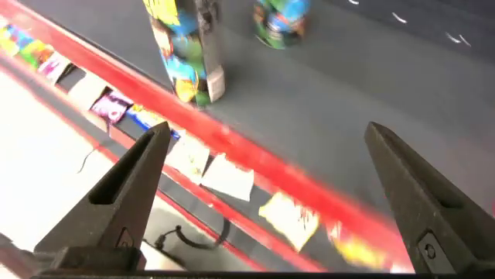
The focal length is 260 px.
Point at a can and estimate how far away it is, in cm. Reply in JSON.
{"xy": [279, 14], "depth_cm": 32.2}
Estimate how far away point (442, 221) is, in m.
0.072
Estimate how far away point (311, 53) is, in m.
0.355
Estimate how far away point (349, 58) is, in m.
0.353
